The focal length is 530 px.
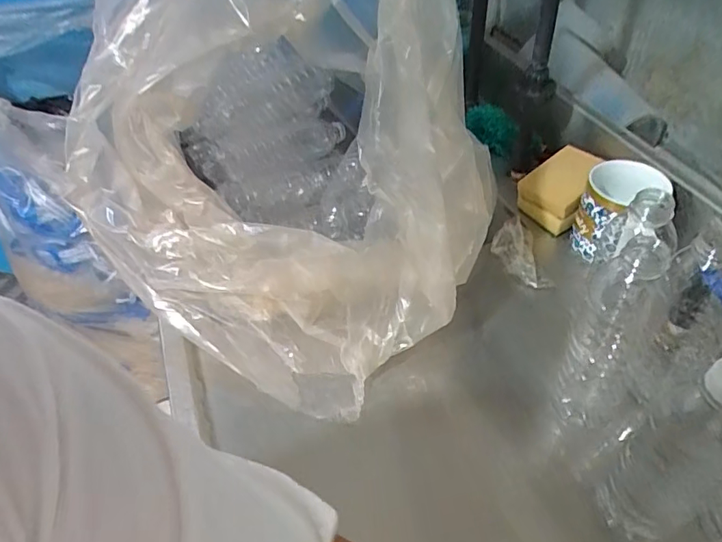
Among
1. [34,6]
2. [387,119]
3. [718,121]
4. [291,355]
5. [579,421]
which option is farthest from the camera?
[34,6]

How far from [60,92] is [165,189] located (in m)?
0.788

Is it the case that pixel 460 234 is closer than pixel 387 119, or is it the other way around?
pixel 387 119

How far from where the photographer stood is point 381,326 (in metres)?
0.543

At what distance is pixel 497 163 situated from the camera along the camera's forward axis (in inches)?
29.84

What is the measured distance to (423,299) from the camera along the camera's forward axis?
52.0cm

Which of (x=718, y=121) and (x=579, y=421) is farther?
(x=718, y=121)

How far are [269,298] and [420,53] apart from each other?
0.281 m

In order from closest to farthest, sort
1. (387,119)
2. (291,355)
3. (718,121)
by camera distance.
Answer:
(387,119) → (291,355) → (718,121)

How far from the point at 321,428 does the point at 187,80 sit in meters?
0.408

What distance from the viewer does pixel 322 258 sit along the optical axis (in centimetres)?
56.1

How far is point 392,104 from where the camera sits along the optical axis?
1.498 ft

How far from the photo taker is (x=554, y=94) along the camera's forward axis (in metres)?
0.670

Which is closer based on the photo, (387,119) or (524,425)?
(387,119)

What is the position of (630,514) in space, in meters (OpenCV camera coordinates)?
(0.208, 0.189, 0.407)

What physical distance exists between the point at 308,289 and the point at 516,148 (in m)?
0.388

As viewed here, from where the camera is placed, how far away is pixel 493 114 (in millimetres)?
693

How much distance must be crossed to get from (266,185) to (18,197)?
595 millimetres

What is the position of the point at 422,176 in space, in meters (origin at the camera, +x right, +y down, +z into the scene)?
(0.056, -0.085, 0.477)

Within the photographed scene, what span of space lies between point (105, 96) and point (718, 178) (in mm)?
796

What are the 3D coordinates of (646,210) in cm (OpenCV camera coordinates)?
(23.2, -4.9, 42.8)

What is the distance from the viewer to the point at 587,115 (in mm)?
736

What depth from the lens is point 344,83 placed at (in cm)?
79.8
